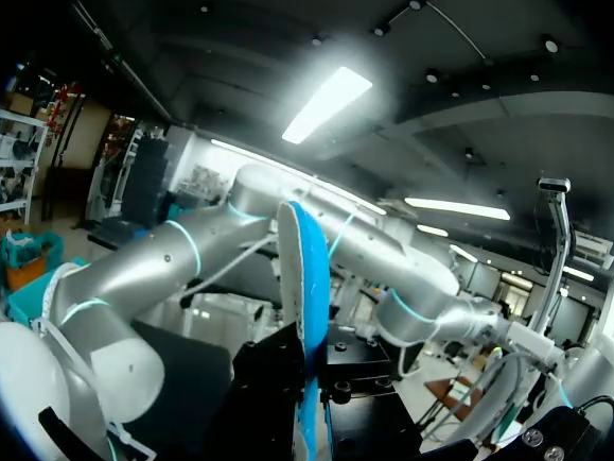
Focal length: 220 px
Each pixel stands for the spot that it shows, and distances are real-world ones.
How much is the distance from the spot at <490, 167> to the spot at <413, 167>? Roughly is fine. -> 184 cm
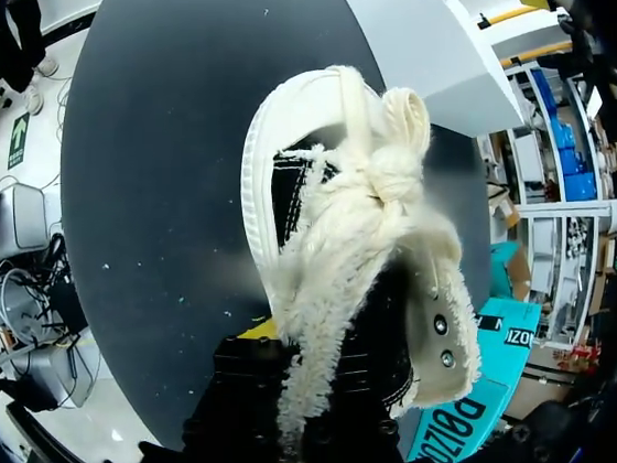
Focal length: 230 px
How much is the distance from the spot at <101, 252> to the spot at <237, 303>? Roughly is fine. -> 11 cm
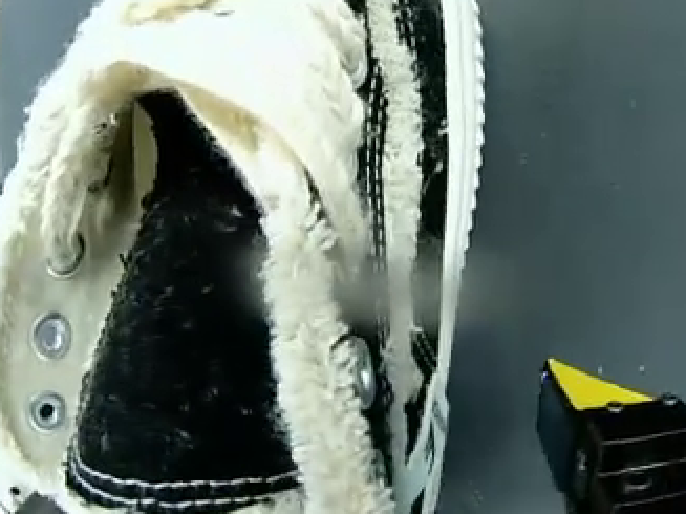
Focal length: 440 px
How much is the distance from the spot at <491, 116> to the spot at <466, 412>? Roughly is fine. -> 11 cm
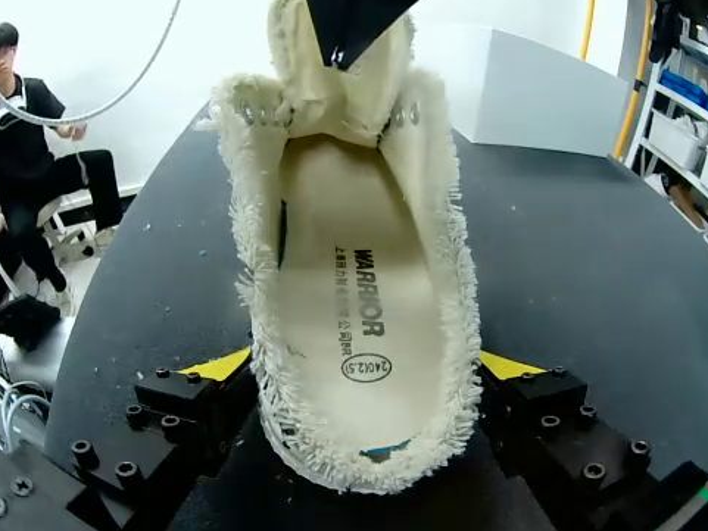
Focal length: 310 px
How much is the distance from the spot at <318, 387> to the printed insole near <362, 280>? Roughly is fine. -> 5 cm
